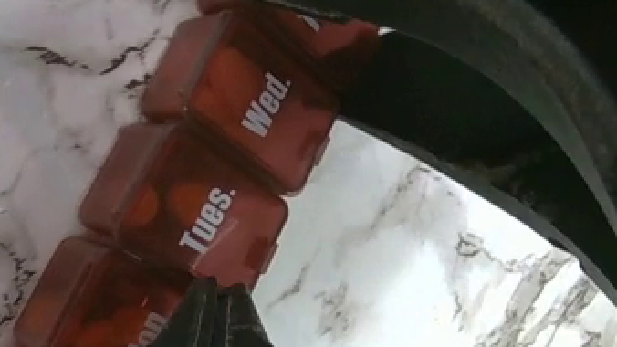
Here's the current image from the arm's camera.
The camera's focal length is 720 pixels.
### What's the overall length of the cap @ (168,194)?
roughly 4.2 cm

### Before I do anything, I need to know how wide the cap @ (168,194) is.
roughly 2.7 cm

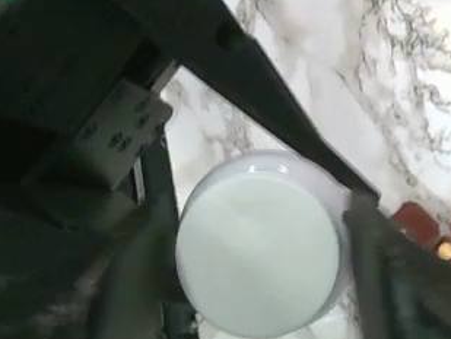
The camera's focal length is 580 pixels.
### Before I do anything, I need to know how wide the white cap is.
roughly 3.7 cm

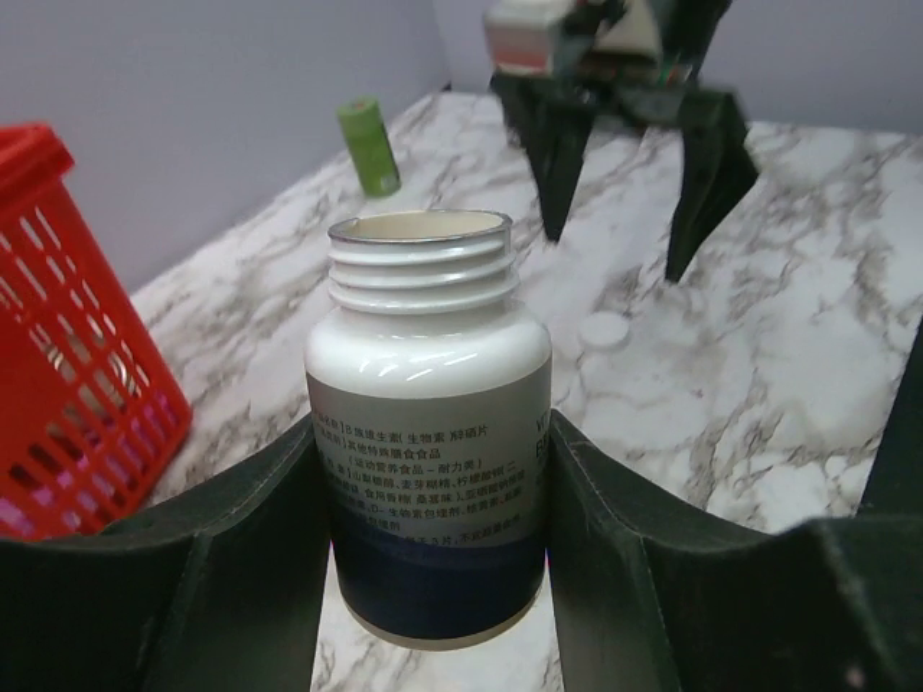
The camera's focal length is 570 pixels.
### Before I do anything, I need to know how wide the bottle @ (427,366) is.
roughly 4.5 cm

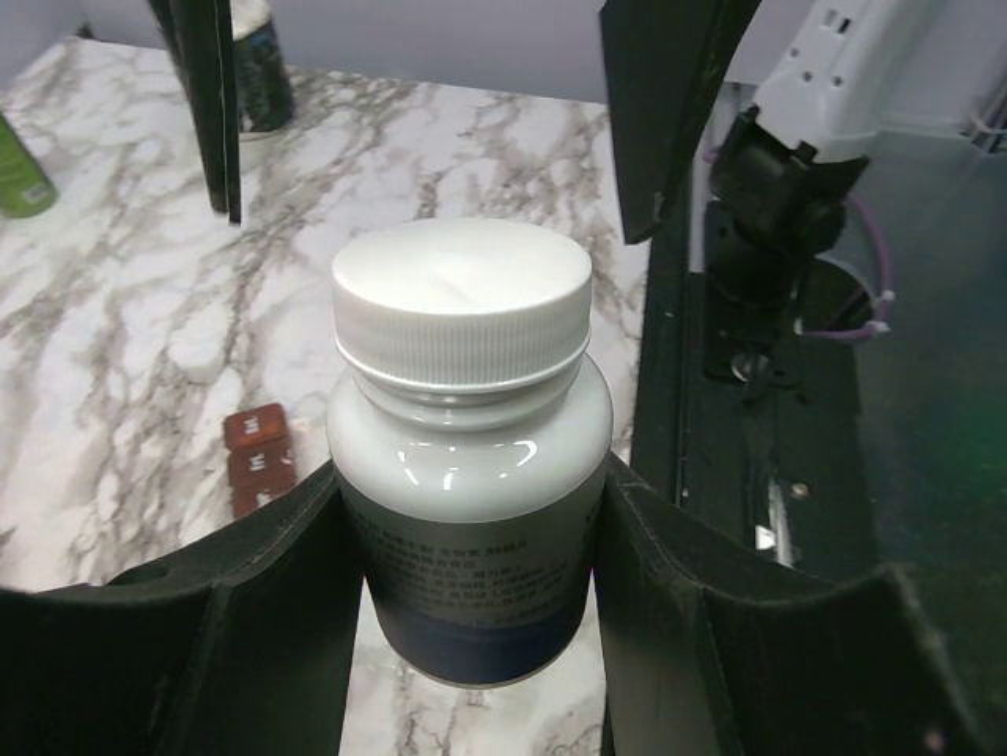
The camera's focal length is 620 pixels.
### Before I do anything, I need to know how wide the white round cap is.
roughly 3.5 cm

